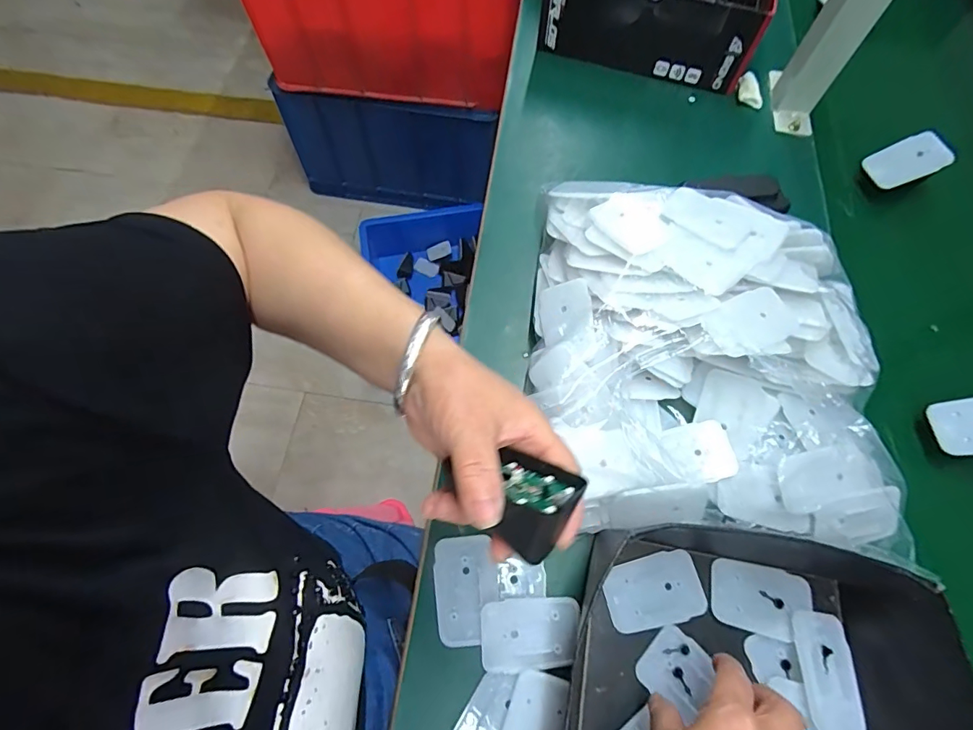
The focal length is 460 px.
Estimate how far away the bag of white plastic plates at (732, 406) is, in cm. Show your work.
Opposite edges: (525, 377), (877, 377)
Physical size ≈ 28.2 cm
Apparent size = 877 - 525 = 352 px
Distance = focal length × physical size / apparent size = 460 × 28.2 / 352 = 36.9 cm
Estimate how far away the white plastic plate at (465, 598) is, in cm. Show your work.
Opposite edges: (461, 536), (470, 646)
Physical size ≈ 7.9 cm
Apparent size = √((470 - 461)² + (646 - 536)²) = 110 px
Distance = focal length × physical size / apparent size = 460 × 7.9 / 110 = 33.0 cm
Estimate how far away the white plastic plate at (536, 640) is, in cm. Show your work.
Opposite edges: (480, 635), (576, 635)
Physical size ≈ 6.6 cm
Apparent size = 576 - 480 = 96 px
Distance = focal length × physical size / apparent size = 460 × 6.6 / 96 = 31.6 cm
